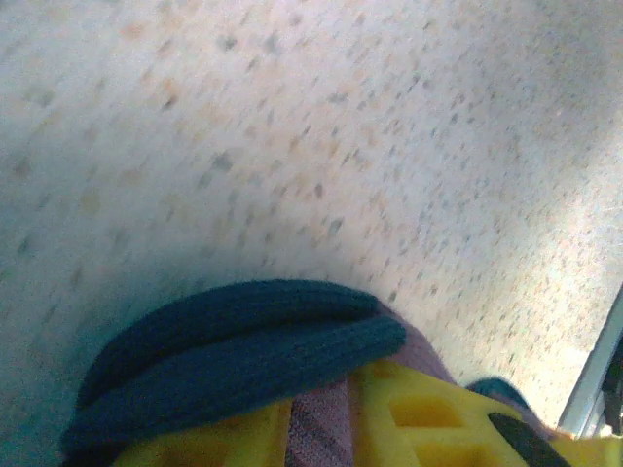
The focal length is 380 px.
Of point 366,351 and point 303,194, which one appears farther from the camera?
point 303,194

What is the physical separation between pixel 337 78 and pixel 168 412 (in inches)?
3.52

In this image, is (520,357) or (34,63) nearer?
(34,63)

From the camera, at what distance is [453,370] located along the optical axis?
15.9cm

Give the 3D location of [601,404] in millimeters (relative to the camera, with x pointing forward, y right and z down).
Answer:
(323, 249, 148)

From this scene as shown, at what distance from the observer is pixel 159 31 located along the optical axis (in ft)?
0.24

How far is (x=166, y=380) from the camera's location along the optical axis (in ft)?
0.22

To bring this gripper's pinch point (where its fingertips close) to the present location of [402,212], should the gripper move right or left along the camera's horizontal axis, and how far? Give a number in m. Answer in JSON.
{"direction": "right", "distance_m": 0.029}

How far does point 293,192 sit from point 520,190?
13.7 cm

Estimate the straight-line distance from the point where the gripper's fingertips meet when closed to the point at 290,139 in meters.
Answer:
0.06

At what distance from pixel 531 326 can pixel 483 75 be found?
0.14m

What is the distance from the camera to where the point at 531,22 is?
176mm

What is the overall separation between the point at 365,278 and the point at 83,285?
0.253ft

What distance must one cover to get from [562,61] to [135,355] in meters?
0.24

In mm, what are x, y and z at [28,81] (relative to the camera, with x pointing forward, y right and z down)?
(62, -47, -25)

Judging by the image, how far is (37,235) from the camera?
0.07 m

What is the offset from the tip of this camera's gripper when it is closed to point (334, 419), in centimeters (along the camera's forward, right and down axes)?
(1.5, 0.5, 1.9)

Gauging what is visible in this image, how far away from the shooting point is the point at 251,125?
0.293ft

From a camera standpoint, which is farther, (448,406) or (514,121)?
(514,121)

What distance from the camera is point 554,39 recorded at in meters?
0.19

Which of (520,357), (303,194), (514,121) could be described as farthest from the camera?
(520,357)

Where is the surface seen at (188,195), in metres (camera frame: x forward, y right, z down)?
(0.081, -0.026, -0.008)

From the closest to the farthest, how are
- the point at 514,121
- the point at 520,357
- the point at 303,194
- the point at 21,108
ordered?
the point at 21,108 < the point at 303,194 < the point at 514,121 < the point at 520,357

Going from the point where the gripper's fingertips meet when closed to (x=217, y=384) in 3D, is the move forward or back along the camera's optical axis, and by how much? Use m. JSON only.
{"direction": "back", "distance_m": 0.026}

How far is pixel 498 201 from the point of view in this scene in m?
0.17

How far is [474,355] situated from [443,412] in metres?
0.12

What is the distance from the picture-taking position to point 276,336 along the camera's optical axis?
0.259ft
